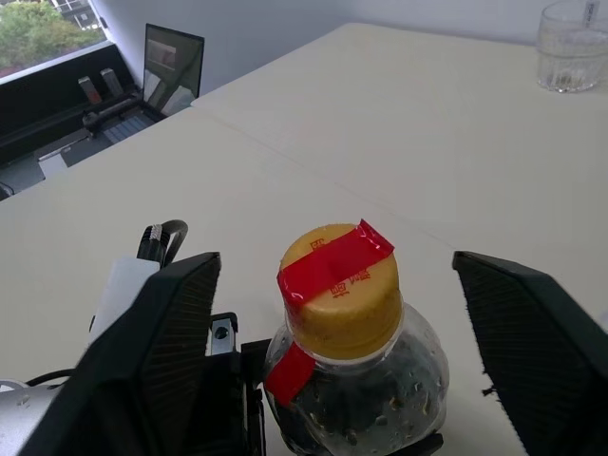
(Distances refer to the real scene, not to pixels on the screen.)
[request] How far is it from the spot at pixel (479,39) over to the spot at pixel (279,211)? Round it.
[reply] 46 cm
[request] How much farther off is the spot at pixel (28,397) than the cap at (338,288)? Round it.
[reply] 5 cm
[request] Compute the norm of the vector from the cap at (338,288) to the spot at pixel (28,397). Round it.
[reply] 13 cm
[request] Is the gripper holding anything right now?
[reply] Nothing clearly; its fingers look open.
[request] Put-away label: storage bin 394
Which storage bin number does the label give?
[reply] The label gives storage bin 394.
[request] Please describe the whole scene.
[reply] A clear bottle with a yellow-orange cap and strips of red tape sits between two dark gripper fingers, in front of a pale table. A clear glass stands at the top right. At the upper left, a dark screen stands near a window with greenery outside.
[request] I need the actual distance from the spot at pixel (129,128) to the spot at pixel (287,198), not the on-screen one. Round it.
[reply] 71 cm
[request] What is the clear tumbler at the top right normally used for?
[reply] It is normally used for drinking from.
